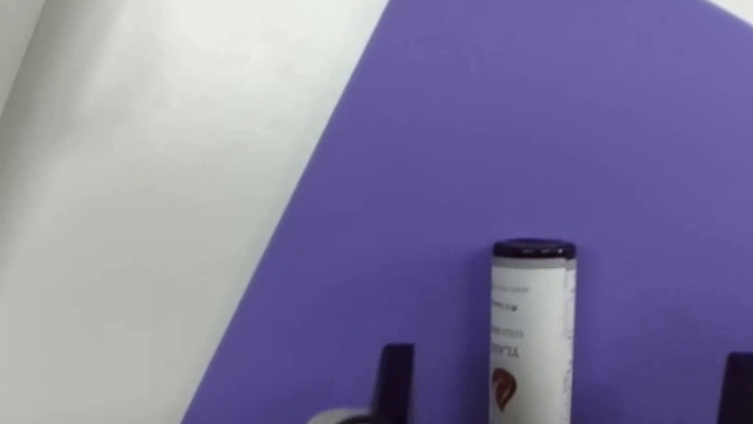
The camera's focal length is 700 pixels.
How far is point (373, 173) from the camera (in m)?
0.213
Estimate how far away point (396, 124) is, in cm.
20.9
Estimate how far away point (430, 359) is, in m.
0.222
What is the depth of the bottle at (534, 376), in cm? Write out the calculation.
True size ≈ 2.4 cm
Opposite edges: (489, 376), (572, 377)
Apparent size = √((572 - 489)² + (377 - 376)²) = 83 px
Depth = focal length × true size / apparent size = 700 × 2.4 / 83 = 20.2 cm
